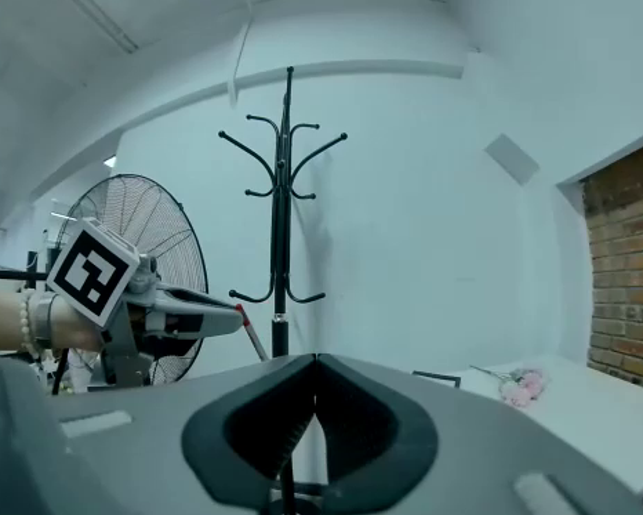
The range from the camera to pixel 399,101 is 78.0 cm.
The distance between the lens and pixel 399,247 is 73.0 cm.
The camera's distance to pixel 451,153 comes out to 72.8 cm.
